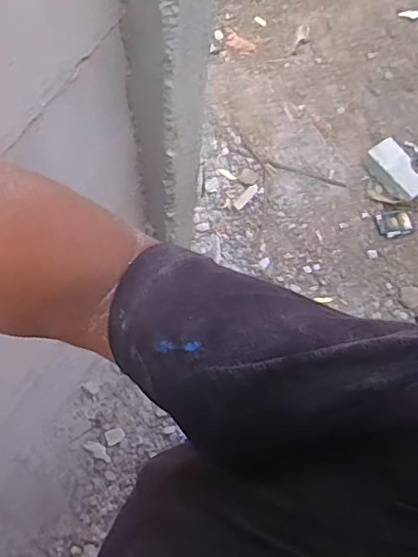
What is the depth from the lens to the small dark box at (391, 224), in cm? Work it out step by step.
Opposite edges: (377, 229), (410, 219)
Real size across the line of sight ≈ 10.5 cm
Size in pixels = √((410 - 377)² + (229 - 219)²) = 34 px
Focal length ≈ 550 px
Depth = focal length · real size / size in pixels = 550 · 10.5 / 34 = 169.9 cm
